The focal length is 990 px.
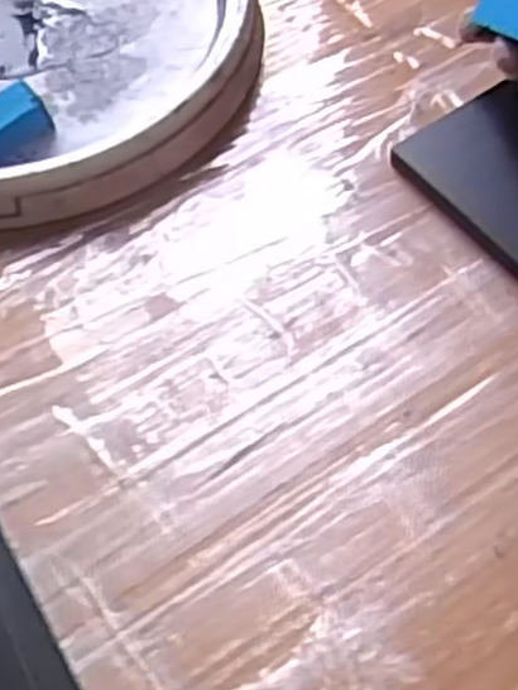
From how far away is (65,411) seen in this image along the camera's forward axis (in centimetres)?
51.3

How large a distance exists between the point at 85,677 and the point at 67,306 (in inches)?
7.77

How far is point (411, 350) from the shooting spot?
510 mm

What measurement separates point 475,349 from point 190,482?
15.8cm

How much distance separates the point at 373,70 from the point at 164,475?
30.1 cm

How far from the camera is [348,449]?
484 millimetres

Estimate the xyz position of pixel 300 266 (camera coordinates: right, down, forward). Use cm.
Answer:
(2.3, -4.4, 54.7)

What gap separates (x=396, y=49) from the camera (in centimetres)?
63.7

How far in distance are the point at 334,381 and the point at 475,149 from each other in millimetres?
168

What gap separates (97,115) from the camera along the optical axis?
604 mm

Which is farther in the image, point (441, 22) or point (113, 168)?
point (441, 22)

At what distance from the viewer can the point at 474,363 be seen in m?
0.503

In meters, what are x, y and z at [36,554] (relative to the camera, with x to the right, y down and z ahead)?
(-0.102, 0.095, 0.474)

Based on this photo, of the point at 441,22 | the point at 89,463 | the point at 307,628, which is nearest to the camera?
the point at 307,628

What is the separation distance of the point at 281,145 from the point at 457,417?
0.682 ft

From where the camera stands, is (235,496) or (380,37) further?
(380,37)

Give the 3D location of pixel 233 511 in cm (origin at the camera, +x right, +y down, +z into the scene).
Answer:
(-1.2, 7.7, 47.4)

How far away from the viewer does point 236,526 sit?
1.541ft

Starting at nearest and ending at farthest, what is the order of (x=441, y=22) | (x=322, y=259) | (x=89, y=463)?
(x=89, y=463) < (x=322, y=259) < (x=441, y=22)

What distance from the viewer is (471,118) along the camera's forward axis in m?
0.573

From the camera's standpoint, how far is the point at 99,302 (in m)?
0.548

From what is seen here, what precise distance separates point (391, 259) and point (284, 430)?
0.385 ft

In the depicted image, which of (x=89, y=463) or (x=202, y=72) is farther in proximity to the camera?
(x=202, y=72)
